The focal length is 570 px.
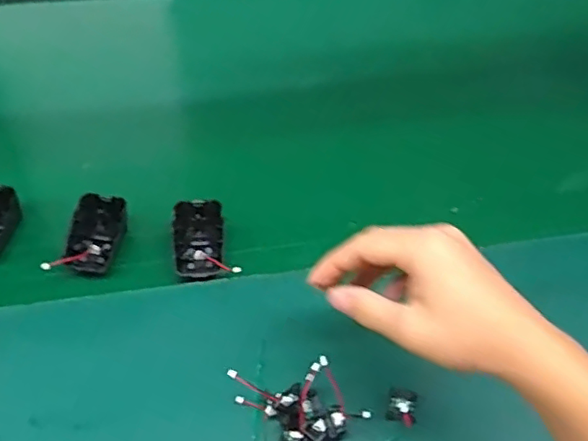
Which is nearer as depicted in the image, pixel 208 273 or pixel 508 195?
pixel 208 273

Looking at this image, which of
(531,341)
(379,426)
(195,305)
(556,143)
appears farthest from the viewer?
(556,143)

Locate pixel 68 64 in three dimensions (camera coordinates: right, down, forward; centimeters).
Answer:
(-30.9, -21.3, 78.0)

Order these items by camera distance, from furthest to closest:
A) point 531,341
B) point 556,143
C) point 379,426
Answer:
point 556,143, point 379,426, point 531,341

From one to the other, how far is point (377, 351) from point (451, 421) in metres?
0.07

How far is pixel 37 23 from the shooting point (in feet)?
2.61

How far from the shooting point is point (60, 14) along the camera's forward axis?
807 millimetres

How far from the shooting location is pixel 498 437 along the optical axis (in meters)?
0.42

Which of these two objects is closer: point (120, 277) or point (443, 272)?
point (443, 272)

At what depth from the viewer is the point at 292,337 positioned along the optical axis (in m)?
0.49

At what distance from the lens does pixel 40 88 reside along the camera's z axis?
2.480 feet

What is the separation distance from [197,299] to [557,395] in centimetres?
30.5

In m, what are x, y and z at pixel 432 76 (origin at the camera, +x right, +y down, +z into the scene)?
(0.199, -0.207, 0.823)

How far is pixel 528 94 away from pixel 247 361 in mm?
558

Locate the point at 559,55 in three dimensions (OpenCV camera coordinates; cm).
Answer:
(38.2, -23.8, 82.7)

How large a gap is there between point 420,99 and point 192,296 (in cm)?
48.0

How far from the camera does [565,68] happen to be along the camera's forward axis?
81.2 cm

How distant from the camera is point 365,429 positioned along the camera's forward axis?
16.65 inches

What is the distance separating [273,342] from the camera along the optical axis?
0.49 meters

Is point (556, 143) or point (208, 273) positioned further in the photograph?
point (556, 143)

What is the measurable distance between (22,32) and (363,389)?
0.67 m

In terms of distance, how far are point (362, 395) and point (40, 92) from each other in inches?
22.90

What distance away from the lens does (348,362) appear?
464 mm
